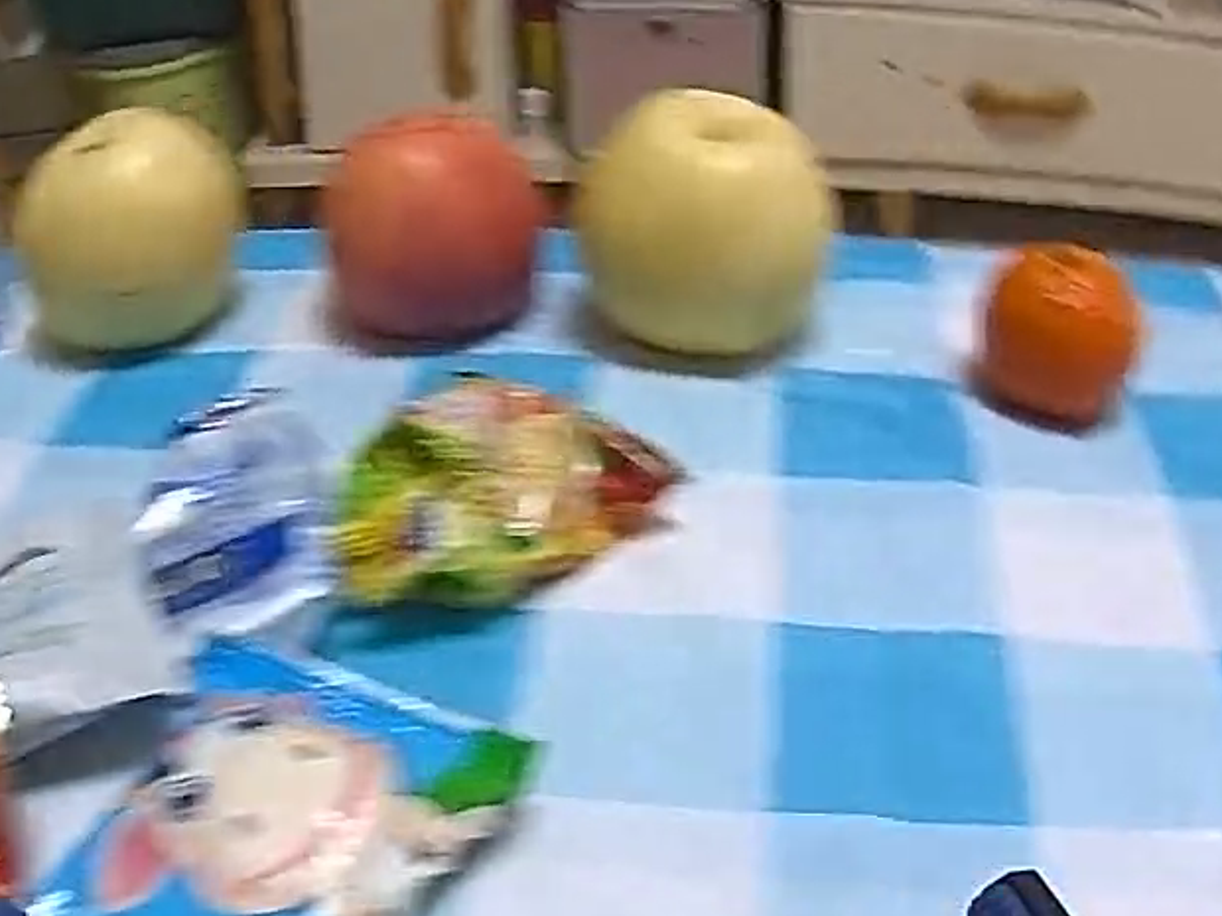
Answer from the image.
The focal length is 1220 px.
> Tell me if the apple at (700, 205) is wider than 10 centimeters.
no
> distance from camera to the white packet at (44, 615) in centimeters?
26.4 centimeters
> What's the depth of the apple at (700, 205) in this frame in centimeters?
33.0 centimeters
